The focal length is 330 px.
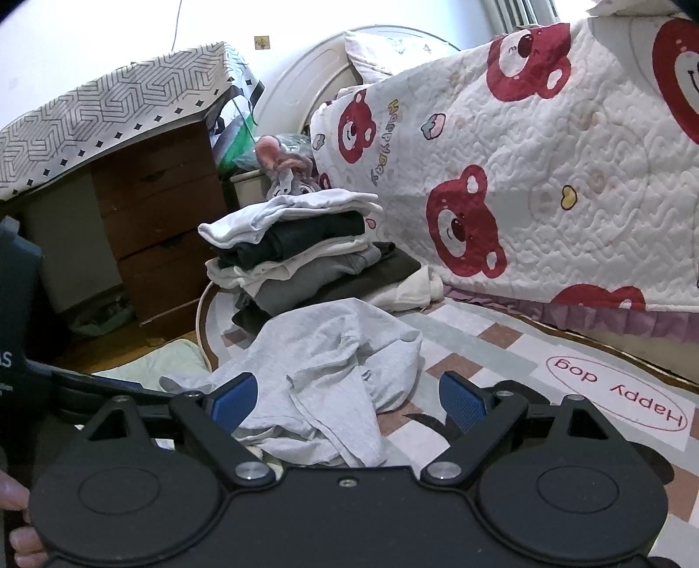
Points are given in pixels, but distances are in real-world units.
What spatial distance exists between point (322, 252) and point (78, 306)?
118.5cm

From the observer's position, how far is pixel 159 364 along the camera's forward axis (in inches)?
24.89

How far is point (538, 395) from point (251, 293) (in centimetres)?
48.9

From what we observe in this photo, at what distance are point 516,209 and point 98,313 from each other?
1411mm

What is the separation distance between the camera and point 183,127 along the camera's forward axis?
2.174 feet

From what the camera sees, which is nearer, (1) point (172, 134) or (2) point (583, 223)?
(2) point (583, 223)

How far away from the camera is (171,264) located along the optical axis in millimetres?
777

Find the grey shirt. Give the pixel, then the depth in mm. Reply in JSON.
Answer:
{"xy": [331, 372], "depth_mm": 494}

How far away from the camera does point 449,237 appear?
715 millimetres

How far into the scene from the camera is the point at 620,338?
1.334ft

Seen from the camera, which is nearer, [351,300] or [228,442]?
[228,442]

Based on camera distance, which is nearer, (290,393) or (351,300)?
(290,393)

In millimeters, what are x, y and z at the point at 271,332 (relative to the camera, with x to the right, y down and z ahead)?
(-131, 51, 542)

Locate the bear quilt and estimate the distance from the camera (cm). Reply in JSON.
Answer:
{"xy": [545, 174], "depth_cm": 44.5}

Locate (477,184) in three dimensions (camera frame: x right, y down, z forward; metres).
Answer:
(0.256, -0.235, 0.581)

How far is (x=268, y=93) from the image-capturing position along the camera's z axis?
120.4 cm

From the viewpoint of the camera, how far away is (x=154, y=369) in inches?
24.42

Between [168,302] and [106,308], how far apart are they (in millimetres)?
513

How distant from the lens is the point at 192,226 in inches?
30.32
